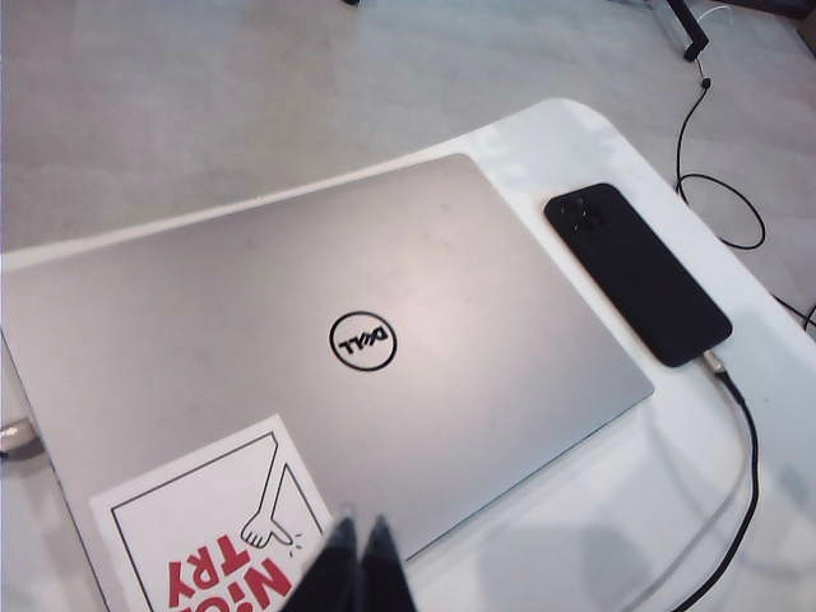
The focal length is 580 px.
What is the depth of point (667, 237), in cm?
49.8
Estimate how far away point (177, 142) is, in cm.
128.2
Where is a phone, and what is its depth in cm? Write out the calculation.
Location: (655, 293)
Opposite edges: (575, 192), (702, 351)
Size in the image = √((702 − 575)² + (351 − 192)²) = 203 px
Real size ≈ 15.9 cm
Depth = focal length × real size ÷ size in the image = 580 × 15.9 ÷ 203 = 45.4 cm
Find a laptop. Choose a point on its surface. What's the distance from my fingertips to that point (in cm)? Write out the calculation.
Where the fingertips would meet: at (362, 539), depth ≈ 9.5 cm
Laptop: at (386, 311), depth ≈ 35.5 cm
Ahead = object depth − fingertip depth = 35.5 − 9.5 = 26.0 cm
Right of the fingertips ≈ -1.0 cm
Down from the fingertips ≈ -3.5 cm
Distance = √(ahead² + right² + down²) = √(26.0² + (-1.0)² + (-3.5)²) = 26.3 cm
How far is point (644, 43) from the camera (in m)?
2.14
